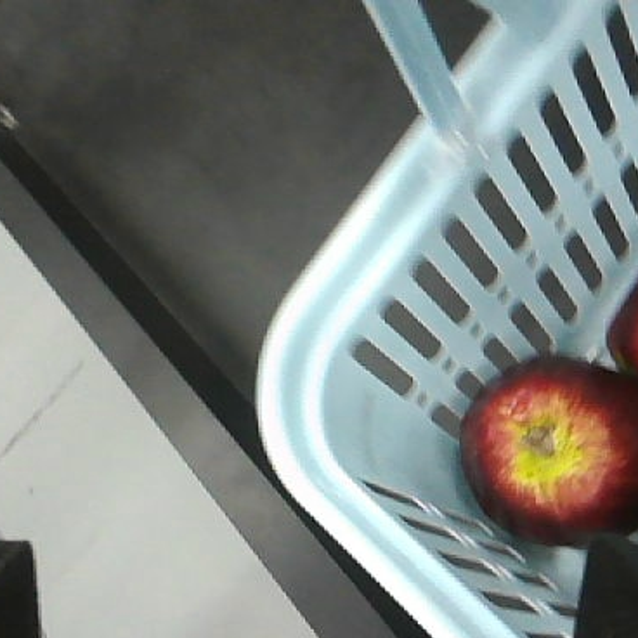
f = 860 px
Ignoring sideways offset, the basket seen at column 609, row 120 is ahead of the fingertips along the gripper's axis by 21.2cm.
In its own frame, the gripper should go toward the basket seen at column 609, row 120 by 10.5cm right and 5.1cm up.
